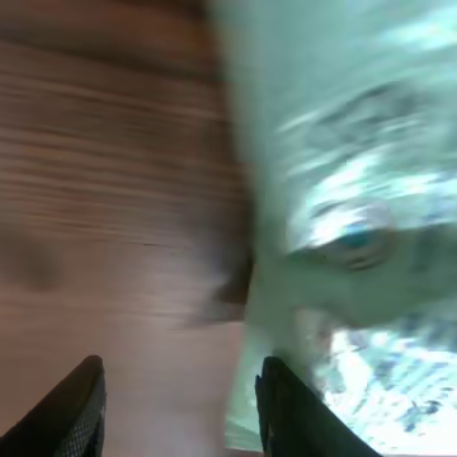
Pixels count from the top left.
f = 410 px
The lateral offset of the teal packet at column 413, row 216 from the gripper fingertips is 4.6 centimeters right.
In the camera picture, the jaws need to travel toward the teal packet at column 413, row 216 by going up.
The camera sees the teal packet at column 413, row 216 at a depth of 8.1 centimeters.
